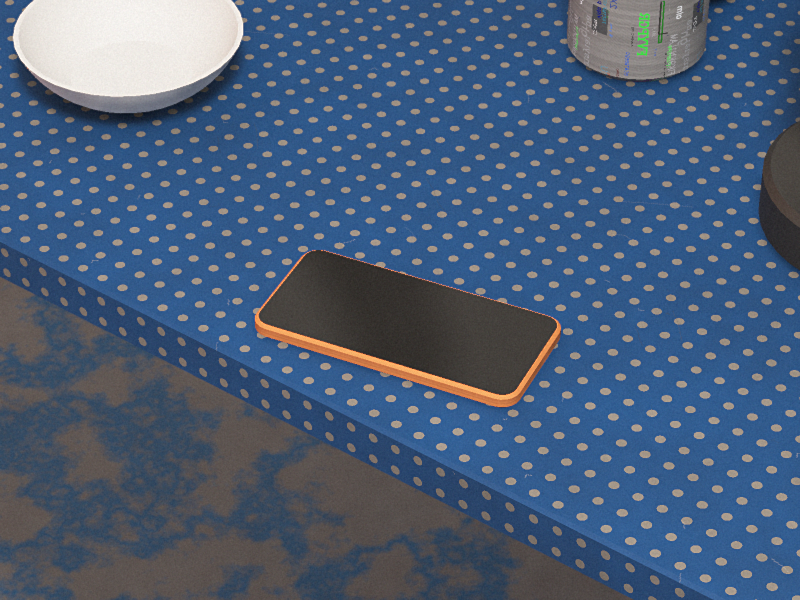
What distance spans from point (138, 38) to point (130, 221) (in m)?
0.174

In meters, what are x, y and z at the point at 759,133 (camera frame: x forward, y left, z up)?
(1.609, -0.207, 0.096)

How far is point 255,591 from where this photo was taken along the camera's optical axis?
237.4 centimetres

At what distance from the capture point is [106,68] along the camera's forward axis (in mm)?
1652

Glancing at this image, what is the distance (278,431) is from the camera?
253.2 centimetres

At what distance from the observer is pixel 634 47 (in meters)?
1.626

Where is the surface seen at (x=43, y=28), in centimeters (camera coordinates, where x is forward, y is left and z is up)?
(165.1, 21.1, 16.1)

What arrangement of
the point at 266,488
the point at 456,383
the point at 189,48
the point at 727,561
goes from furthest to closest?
the point at 266,488
the point at 189,48
the point at 456,383
the point at 727,561

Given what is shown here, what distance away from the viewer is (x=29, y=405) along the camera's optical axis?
2559mm

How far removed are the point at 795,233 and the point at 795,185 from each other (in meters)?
0.032

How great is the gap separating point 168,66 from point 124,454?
0.905m

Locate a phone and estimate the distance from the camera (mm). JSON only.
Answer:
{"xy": [409, 327], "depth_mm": 1459}

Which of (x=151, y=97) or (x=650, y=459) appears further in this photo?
(x=151, y=97)

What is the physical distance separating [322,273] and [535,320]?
11.9 cm

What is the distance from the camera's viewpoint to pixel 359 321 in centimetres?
146.3

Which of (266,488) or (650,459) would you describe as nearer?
(650,459)

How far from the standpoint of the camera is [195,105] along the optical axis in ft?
5.345

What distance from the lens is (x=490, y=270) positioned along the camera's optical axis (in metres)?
1.509
